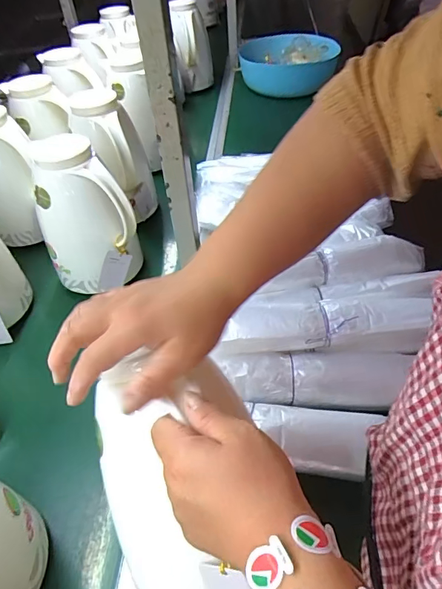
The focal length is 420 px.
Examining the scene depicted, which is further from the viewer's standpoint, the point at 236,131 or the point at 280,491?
the point at 236,131

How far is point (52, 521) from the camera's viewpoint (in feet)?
1.676

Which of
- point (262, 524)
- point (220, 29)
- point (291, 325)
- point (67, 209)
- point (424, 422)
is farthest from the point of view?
point (220, 29)

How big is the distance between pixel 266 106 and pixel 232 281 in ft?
4.218

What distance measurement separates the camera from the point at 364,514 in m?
0.521

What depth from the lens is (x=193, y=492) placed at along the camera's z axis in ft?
0.800

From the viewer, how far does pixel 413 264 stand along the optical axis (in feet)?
2.337

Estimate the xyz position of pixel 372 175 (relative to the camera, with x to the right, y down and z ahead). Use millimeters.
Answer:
(118, -93, 325)

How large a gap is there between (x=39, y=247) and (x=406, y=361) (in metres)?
0.722

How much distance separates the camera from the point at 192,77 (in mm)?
1438

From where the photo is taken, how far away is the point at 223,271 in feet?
1.039

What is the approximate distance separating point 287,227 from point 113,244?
463 millimetres

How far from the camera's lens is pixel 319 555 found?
215 millimetres

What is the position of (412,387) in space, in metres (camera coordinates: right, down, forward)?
(0.134, 0.065, 0.294)

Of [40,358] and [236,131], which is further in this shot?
[236,131]

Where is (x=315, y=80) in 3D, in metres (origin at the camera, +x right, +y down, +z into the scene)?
(0.318, -0.718, 1.405)

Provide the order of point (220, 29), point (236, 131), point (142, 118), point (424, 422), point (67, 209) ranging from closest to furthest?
point (424, 422) → point (67, 209) → point (142, 118) → point (236, 131) → point (220, 29)

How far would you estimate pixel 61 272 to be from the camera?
749mm

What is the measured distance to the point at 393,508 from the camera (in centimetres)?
32.0

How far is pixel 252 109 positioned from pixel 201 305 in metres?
1.276

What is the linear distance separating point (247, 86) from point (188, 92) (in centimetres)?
21.3

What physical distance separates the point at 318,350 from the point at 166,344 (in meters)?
0.354

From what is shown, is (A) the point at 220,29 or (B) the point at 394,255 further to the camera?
(A) the point at 220,29
